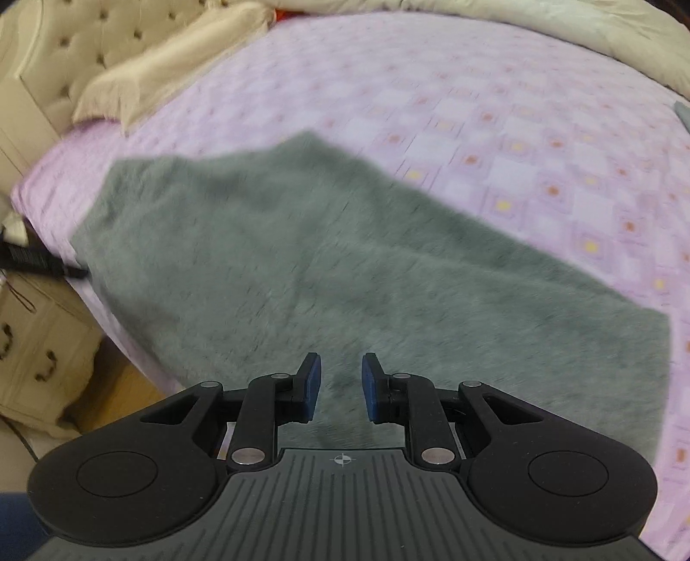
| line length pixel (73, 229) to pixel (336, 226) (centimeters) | 46 |
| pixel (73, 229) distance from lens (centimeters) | 39 |
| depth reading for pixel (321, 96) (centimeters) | 37 |
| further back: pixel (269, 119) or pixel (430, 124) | pixel (269, 119) |
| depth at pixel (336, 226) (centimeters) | 25 |
